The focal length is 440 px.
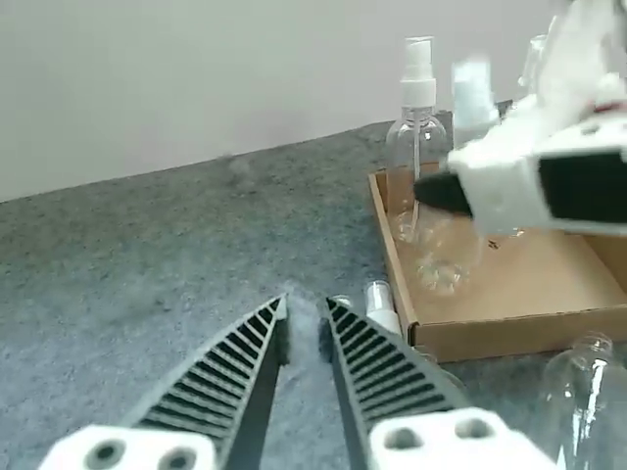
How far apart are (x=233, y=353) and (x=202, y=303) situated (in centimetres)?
22.8

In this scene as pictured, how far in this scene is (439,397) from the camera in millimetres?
87

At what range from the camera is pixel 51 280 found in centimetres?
36.4

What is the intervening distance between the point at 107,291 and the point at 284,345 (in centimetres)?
27.0

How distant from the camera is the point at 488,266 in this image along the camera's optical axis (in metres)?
0.312

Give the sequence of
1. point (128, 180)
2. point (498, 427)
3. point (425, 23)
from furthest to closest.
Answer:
point (128, 180) > point (425, 23) > point (498, 427)

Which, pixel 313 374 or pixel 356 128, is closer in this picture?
pixel 313 374

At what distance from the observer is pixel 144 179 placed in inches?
18.22

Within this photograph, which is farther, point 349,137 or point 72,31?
point 349,137

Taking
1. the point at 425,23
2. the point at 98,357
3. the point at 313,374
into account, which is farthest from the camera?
the point at 425,23

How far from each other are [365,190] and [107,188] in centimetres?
26.7

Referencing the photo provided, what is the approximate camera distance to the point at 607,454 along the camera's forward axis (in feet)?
0.705

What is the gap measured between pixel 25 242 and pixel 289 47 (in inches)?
11.98

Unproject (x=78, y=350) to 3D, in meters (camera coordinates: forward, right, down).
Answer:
(0.307, -0.161, 0.080)

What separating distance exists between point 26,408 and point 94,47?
0.302 m

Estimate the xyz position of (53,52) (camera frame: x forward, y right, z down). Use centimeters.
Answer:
(39.6, -23.1, -16.2)

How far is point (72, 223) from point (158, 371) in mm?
210

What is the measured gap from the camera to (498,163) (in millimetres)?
173

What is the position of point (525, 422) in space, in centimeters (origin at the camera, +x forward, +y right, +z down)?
(23.2, 11.1, 9.9)

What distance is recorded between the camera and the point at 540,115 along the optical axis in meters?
0.168

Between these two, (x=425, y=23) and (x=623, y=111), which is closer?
(x=623, y=111)

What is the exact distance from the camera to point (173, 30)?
39.9cm

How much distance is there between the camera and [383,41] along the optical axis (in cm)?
43.3
